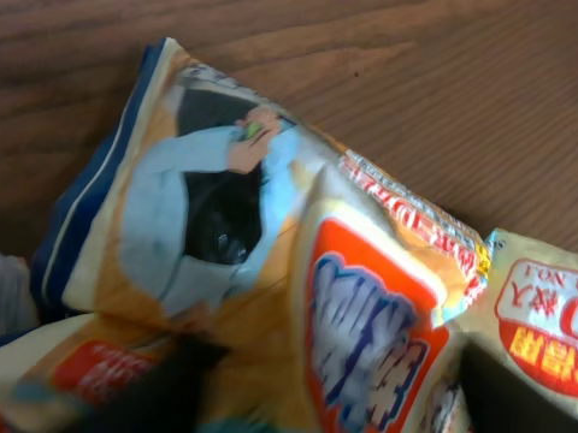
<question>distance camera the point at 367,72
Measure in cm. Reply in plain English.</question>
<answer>The point at 367,72 is at a depth of 17.7 cm.</answer>
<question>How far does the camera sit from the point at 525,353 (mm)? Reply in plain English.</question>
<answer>Along the camera's viewing axis, the point at 525,353 is 106 mm out.</answer>
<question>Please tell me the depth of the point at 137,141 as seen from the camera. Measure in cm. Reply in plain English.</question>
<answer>Seen from the camera, the point at 137,141 lies at a depth of 9.7 cm.</answer>
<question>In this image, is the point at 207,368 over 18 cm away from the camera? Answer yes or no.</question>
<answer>no</answer>
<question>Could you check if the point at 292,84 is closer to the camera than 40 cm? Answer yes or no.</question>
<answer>yes</answer>
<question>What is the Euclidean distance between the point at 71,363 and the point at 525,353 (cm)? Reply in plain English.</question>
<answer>The distance separating the point at 71,363 and the point at 525,353 is roughly 11.2 cm.</answer>
